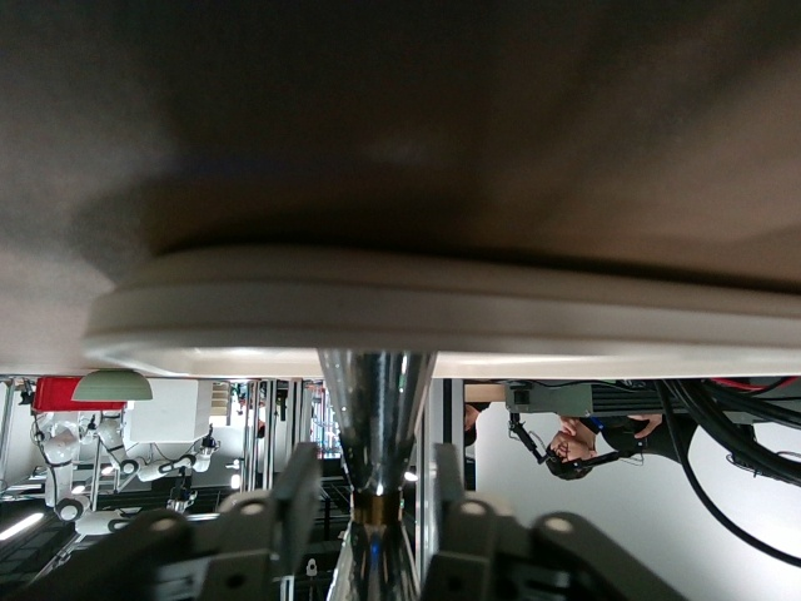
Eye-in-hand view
[INFO] required gripper move to reach the jigger at <377, 388> (m; positive means left and down and forward): (-0.005, -0.053, -0.067)
